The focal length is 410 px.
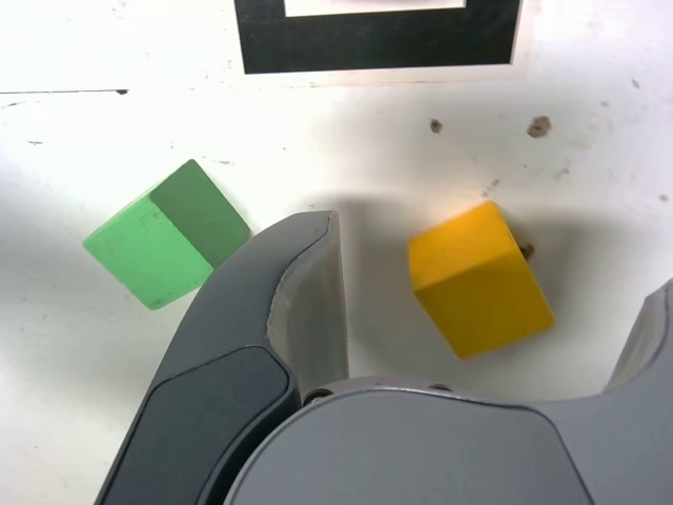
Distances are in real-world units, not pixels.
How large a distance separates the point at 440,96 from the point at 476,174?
3.5 cm

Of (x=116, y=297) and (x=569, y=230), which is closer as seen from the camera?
(x=569, y=230)

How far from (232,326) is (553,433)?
5.6 cm

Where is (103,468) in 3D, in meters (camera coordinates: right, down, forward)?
(-0.183, 0.172, 0.324)

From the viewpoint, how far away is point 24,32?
15.7cm

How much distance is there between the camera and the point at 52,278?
223mm

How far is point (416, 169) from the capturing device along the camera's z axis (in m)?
0.17

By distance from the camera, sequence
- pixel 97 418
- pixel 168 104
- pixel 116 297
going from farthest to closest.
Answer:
pixel 97 418, pixel 116 297, pixel 168 104

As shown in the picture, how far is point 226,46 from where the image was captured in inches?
5.97

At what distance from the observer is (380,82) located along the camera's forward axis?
0.500ft

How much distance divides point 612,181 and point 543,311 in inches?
2.44

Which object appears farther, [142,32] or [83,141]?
[83,141]

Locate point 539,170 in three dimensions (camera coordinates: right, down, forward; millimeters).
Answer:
(82, -33, 163)

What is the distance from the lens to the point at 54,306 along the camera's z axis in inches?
9.24

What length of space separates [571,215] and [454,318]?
7.0 centimetres

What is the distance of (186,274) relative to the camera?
0.525 feet

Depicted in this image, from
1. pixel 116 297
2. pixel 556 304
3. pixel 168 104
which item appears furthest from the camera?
pixel 116 297

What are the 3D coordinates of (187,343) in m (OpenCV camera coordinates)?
(-0.028, 0.017, 0.078)

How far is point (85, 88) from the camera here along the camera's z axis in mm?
166

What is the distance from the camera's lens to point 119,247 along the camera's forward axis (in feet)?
0.52

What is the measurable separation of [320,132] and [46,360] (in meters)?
0.23

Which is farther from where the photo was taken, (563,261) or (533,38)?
(563,261)

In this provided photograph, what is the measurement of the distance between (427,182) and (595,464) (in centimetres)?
13.2
